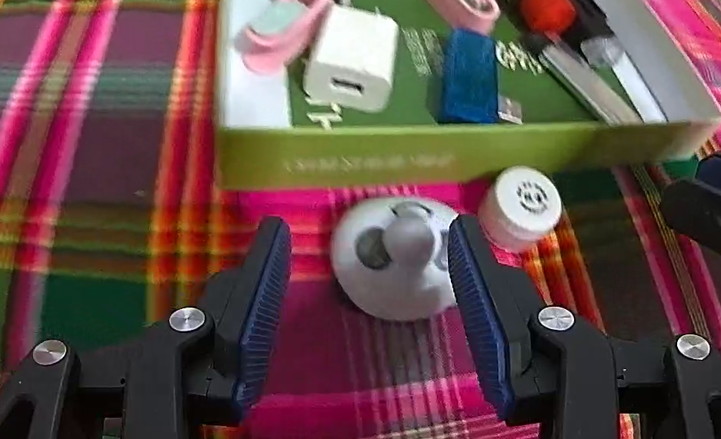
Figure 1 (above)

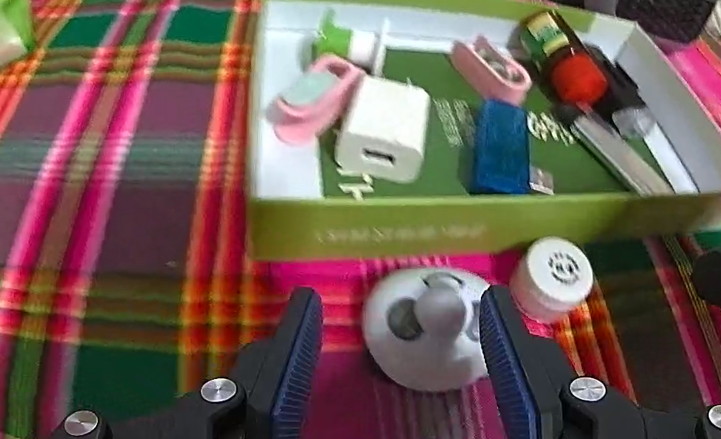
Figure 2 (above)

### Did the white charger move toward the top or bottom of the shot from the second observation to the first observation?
top

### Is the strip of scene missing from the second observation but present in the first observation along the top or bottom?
bottom

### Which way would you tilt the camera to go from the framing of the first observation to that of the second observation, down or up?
up

